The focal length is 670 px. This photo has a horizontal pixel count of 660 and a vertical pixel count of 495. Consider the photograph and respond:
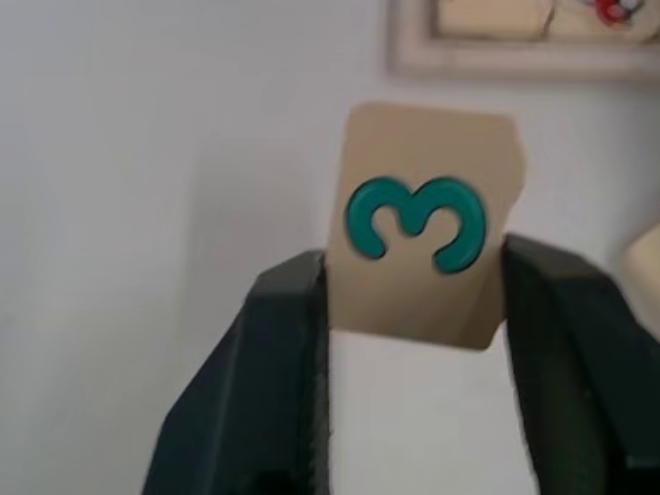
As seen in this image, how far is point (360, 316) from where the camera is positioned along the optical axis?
10.1cm

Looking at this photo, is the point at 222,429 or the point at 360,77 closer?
the point at 222,429

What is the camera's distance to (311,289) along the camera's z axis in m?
0.086

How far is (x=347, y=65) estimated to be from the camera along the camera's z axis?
167mm

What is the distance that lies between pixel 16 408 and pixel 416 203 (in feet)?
0.329

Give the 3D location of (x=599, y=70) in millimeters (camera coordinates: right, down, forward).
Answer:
(66, -43, 158)

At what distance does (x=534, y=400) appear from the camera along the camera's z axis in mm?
87

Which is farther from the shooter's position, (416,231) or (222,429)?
(416,231)

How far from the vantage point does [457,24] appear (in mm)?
162

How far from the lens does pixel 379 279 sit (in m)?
0.099

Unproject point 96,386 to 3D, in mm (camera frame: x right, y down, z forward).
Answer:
(-49, 29, 146)

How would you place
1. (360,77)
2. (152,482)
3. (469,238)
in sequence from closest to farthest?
1. (152,482)
2. (469,238)
3. (360,77)

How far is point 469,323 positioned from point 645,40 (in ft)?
0.338

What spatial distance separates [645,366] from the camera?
68mm

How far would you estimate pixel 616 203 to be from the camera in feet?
0.491

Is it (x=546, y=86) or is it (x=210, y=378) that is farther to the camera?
(x=546, y=86)

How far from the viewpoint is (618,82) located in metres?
0.160

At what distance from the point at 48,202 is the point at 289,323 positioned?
10.5 centimetres

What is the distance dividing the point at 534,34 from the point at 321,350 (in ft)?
0.373

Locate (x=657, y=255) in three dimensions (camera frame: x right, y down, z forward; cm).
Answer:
(7.1, 0.2, 14.2)

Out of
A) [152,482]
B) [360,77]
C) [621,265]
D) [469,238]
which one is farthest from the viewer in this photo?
[360,77]

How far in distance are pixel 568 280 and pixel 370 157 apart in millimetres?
34
